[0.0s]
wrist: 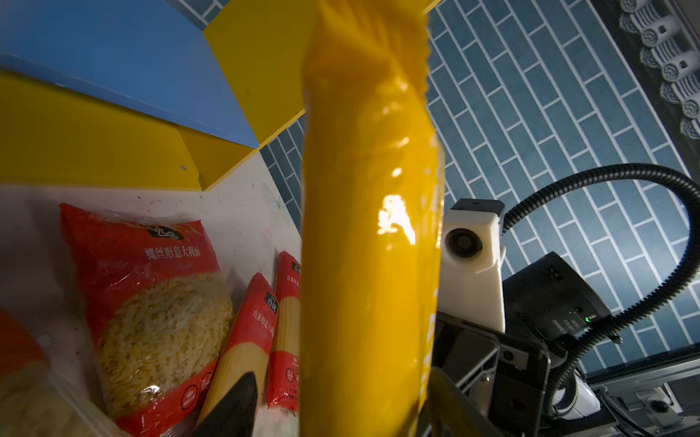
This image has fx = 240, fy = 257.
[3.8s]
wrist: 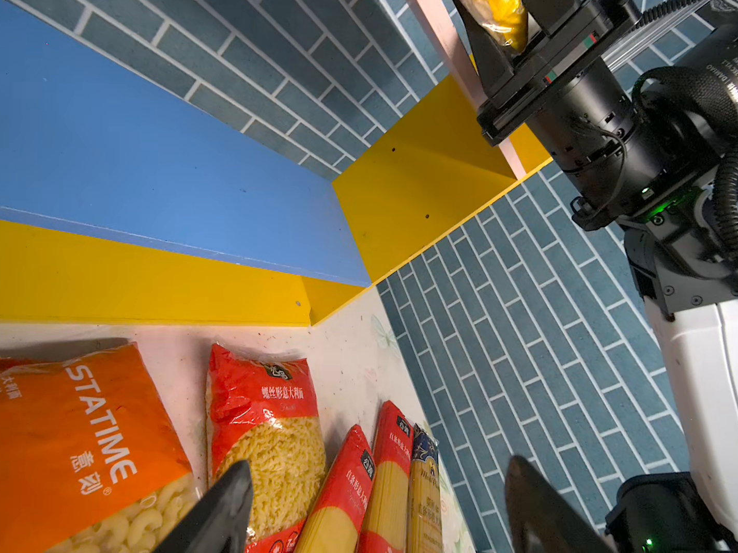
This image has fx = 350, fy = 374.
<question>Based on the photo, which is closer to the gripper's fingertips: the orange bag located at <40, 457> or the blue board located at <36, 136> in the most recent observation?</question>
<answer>the orange bag</answer>
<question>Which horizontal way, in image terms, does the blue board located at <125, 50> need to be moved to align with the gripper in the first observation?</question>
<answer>right</answer>
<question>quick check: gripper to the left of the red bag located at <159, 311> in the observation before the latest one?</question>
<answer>no</answer>
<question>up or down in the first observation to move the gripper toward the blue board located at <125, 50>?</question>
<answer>up</answer>
